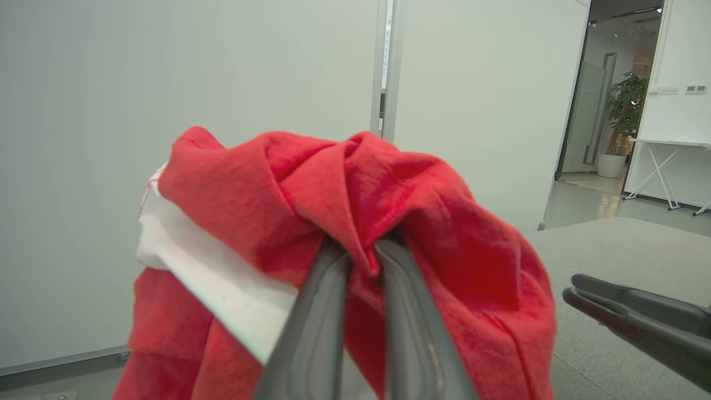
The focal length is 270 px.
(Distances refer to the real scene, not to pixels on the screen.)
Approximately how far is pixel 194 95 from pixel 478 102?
918 mm

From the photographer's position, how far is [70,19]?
473mm

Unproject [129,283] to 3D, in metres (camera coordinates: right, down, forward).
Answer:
(-0.538, 0.224, 0.624)

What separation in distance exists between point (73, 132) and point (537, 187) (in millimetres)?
1657

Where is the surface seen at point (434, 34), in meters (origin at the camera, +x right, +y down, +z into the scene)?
(0.247, -0.491, 0.849)

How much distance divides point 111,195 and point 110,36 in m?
0.325

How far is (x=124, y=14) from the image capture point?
1.671 ft

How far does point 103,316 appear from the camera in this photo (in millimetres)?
612

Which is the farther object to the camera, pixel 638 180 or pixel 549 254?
pixel 638 180

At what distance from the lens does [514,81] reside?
1.066 meters

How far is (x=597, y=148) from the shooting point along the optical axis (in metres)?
3.989

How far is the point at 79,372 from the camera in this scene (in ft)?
2.089

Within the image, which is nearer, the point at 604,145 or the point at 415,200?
the point at 415,200

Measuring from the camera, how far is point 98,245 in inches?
22.80

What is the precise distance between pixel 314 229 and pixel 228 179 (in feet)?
0.091

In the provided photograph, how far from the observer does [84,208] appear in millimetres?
553

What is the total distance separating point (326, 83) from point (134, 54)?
421mm

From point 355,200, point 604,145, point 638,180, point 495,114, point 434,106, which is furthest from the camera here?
point 604,145

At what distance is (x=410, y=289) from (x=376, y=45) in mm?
833

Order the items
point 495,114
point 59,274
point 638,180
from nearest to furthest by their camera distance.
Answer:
point 59,274 → point 495,114 → point 638,180

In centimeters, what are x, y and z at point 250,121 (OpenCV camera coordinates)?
(-25.9, -16.7, 66.6)

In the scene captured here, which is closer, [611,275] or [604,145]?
[611,275]

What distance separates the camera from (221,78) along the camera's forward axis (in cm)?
61.6
